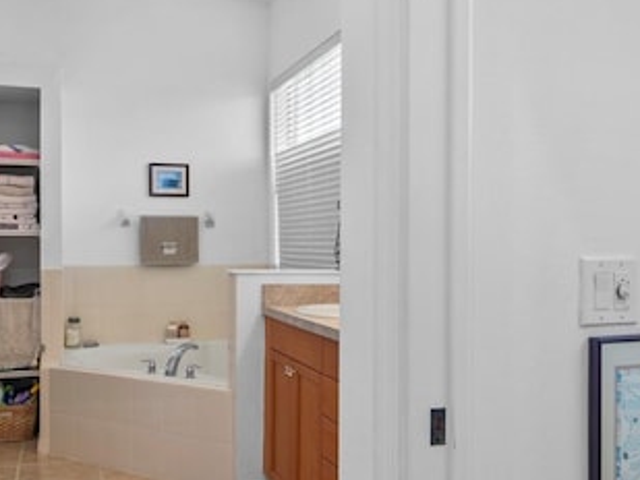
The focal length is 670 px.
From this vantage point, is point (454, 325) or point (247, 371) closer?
point (454, 325)

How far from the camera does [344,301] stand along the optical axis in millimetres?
1098

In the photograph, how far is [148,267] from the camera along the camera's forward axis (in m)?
4.07

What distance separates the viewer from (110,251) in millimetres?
4022

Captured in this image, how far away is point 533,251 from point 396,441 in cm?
36

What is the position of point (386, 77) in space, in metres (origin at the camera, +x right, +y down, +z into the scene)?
(0.09, -0.23, 1.00)

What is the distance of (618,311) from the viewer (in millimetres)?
1125

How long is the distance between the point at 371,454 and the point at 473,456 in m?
0.15

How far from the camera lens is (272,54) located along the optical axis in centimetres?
445

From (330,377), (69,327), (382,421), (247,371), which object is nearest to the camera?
(382,421)

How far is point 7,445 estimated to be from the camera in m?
3.34

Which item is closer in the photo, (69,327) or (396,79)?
(396,79)

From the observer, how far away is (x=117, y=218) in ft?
13.3

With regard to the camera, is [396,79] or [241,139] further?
[241,139]

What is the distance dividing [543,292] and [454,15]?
17.0 inches

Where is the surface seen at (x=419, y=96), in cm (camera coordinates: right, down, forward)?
(13, -20, 99)

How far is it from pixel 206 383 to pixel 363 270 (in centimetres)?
210

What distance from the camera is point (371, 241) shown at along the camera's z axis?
100 centimetres

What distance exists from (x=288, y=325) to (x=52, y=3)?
8.96 ft

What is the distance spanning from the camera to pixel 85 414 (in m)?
3.18

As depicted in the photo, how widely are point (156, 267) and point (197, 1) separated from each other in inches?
68.4

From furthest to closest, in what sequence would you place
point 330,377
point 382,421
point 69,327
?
point 69,327 > point 330,377 > point 382,421

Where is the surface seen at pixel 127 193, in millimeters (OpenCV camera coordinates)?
(-1218, -292, 4087)
